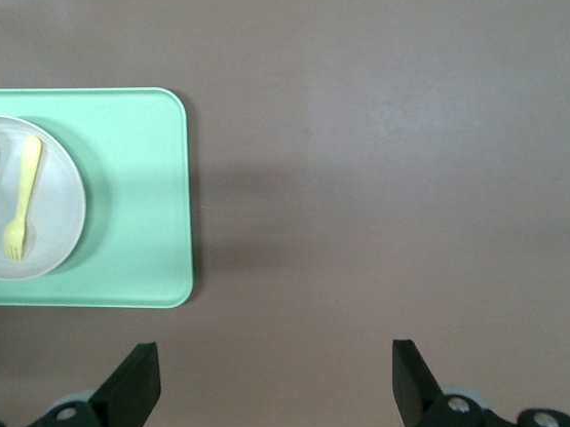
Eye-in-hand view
What's the distance to the surface at (x=181, y=264) from the camera position, in centimeters?
49.6 centimeters
Estimate the distance between the camera and the tray at pixel (x=135, y=201). In centimeters, please.
48.8 centimeters
Find the real distance, not the image one, between the surface at (x=308, y=102) and the surface at (x=366, y=221). In centimeters, please.
15.5 centimeters
